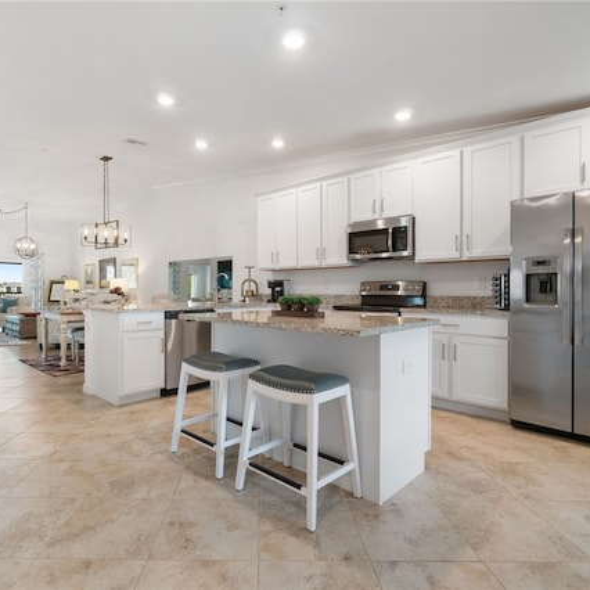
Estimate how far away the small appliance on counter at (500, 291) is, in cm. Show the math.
Endpoints: (500, 272), (500, 310)
Physical span ≈ 31.4 cm
Span in the image = 310 - 272 = 38 px
Focal length ≈ 390 px
Depth = focal length · physical span / span in the image = 390 · 31.4 / 38 = 322.3 cm
